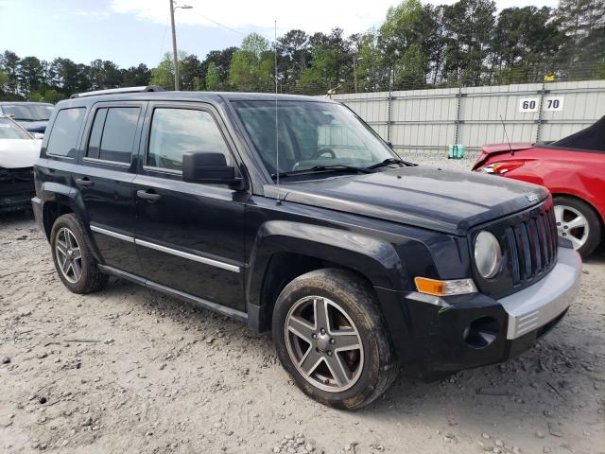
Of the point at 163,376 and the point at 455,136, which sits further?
the point at 455,136

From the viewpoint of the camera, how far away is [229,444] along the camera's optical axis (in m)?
2.55

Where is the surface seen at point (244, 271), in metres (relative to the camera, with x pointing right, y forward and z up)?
(-0.38, 3.08, -0.29)

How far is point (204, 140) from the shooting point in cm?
334

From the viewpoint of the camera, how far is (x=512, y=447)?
8.11 feet

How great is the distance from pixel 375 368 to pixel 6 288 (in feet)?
13.9

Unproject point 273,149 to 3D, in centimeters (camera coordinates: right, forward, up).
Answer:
(-20, 320, 52)

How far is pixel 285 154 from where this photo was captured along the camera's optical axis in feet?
10.6

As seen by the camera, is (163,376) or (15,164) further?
(15,164)

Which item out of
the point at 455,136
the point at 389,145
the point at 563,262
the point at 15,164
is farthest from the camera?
the point at 455,136

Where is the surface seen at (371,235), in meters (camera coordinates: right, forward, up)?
(0.36, 2.47, -0.05)

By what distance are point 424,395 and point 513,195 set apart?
136cm

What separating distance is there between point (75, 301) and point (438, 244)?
370 cm

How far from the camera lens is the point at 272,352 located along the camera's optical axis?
352 cm

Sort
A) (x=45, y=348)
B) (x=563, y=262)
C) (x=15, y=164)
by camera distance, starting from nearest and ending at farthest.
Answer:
(x=563, y=262) → (x=45, y=348) → (x=15, y=164)

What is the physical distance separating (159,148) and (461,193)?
2.25 metres

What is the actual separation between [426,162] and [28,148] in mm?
12107

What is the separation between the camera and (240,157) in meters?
3.10

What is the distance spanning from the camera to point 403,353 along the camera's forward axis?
8.14ft

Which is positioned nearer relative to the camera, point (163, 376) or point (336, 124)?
point (163, 376)

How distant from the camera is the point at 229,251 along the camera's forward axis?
3131 millimetres

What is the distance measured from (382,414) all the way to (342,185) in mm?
1390

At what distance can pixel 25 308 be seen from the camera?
4391 mm
